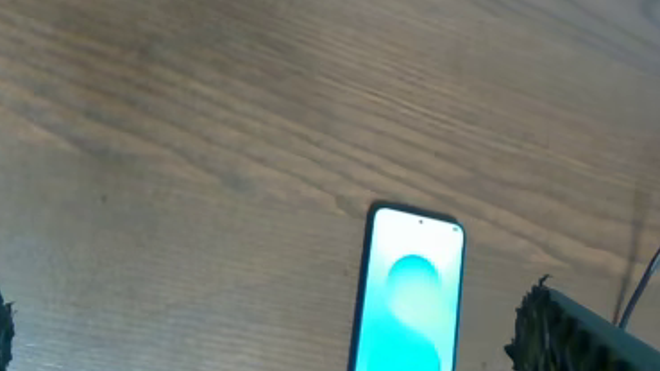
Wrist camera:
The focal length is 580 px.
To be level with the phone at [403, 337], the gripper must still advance 205 millimetres.
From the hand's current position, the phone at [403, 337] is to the right.
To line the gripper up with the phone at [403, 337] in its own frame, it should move 89 millimetres to the right and 227 millimetres down.
